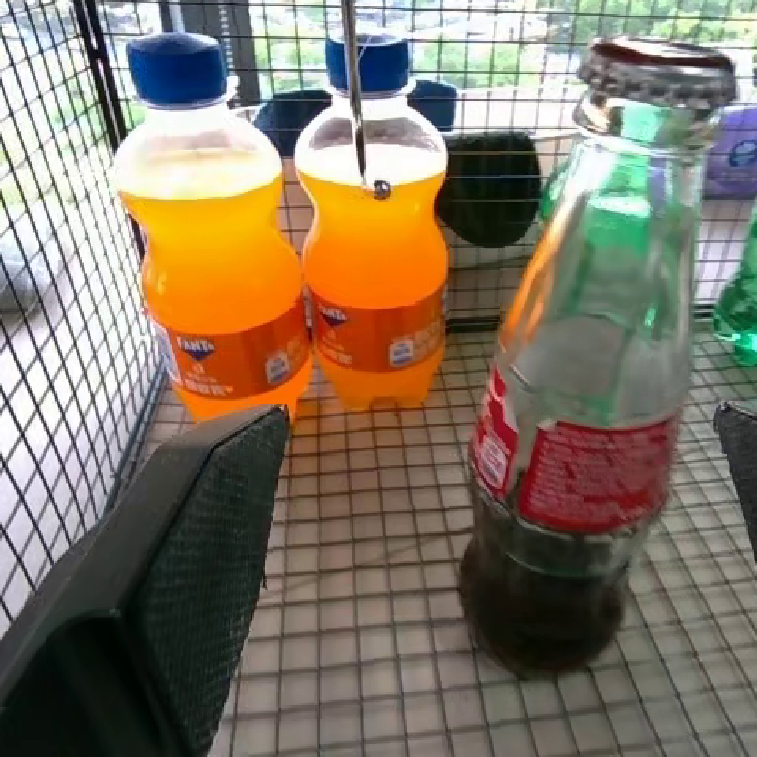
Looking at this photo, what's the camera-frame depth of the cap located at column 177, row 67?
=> about 206 mm
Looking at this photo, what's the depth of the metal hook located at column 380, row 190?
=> about 242 mm
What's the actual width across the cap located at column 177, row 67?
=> about 30 mm
